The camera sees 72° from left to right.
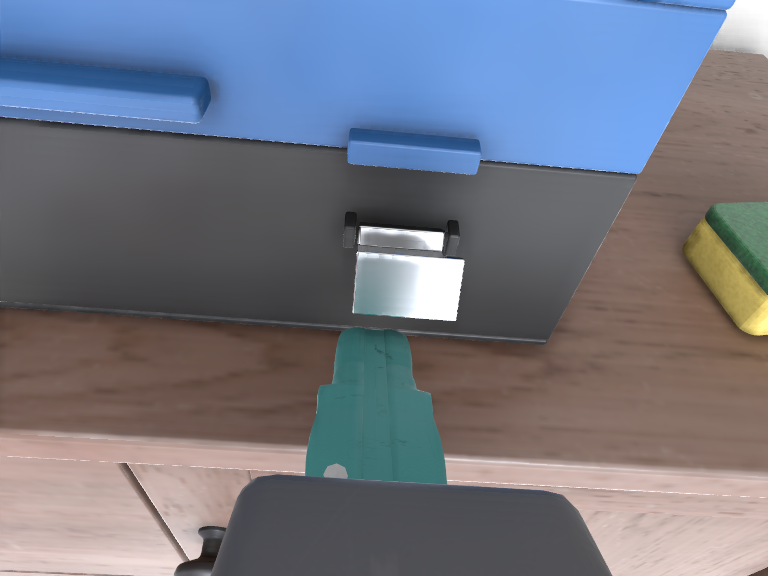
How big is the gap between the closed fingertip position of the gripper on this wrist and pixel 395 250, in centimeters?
3.7

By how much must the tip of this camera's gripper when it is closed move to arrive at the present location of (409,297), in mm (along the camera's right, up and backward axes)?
(11, 18, 18)

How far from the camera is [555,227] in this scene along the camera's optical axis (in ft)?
0.617

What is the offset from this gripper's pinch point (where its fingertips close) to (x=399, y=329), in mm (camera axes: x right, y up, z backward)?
(11, 2, -67)

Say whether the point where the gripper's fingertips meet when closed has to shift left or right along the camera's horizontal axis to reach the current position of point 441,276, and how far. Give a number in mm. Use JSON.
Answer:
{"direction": "right", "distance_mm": 20}

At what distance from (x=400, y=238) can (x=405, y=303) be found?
1.55 inches

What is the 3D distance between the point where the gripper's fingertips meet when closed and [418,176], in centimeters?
5.9

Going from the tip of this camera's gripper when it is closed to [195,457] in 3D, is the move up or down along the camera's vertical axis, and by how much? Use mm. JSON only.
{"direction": "down", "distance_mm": 45}

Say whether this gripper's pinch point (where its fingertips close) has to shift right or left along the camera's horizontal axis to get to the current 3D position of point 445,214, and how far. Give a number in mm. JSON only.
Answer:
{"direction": "right", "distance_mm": 25}

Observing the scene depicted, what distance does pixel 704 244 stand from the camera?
27.7 centimetres

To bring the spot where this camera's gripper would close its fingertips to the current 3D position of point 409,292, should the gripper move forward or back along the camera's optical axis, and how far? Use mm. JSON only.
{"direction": "back", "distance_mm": 19}

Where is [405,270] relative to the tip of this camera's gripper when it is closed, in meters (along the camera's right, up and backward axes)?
(0.010, 0.026, 0.021)

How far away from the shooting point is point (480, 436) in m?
0.209

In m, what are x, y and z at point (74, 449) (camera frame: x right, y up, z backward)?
(-0.118, -0.061, -0.200)

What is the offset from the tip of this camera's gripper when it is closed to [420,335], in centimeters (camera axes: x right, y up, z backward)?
(2.0, -0.1, -7.0)

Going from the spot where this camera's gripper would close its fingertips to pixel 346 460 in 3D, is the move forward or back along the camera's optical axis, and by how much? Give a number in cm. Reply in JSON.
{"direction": "back", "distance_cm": 6.7}

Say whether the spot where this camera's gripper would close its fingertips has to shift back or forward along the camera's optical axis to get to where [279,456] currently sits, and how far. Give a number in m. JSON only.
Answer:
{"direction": "forward", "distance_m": 0.034}

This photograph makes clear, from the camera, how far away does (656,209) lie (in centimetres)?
32.0

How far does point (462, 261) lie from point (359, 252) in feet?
0.094

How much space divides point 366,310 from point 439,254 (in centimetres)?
4.4
